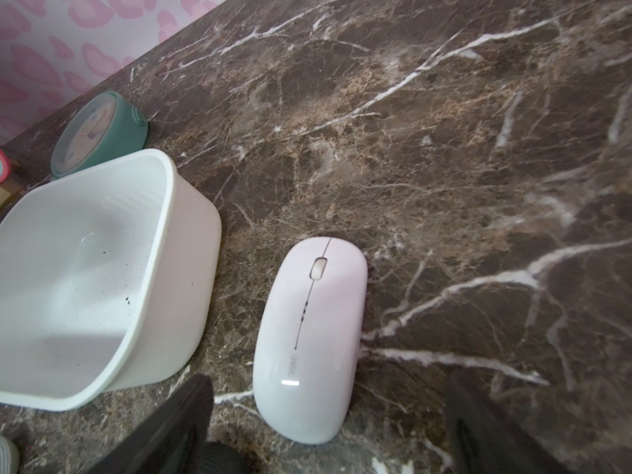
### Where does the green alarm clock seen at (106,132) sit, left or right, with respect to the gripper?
left

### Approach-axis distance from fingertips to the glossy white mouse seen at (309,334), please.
4.4 cm

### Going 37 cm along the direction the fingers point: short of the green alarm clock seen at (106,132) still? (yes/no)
no

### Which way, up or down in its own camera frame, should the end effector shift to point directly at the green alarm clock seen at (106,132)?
up

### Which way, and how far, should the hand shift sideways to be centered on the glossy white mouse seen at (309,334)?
0.9 cm left

